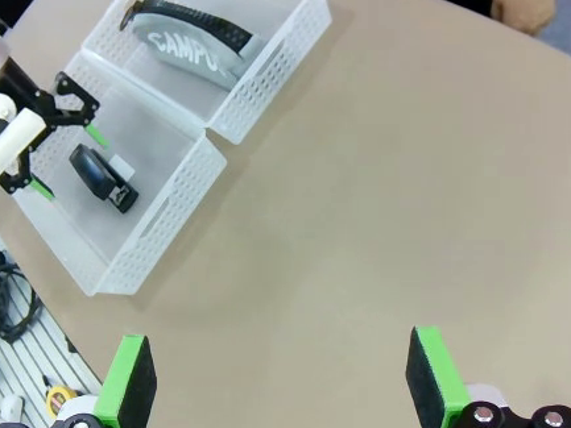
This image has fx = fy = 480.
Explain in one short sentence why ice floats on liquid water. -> Ice floats because it is less dense than liquid water.
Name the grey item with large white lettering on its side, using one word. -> Pouch
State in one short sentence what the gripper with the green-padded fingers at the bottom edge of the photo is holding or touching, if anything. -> The gripper at the bottom edge isn't holding anything, as its fingers are open and empty.
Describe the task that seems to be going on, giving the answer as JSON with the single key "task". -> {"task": "sorting items into white baskets"}
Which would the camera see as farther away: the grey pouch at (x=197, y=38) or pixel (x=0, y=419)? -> Farther: pixel (x=0, y=419)
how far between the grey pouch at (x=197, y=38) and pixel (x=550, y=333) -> My estimate is 47.5cm.
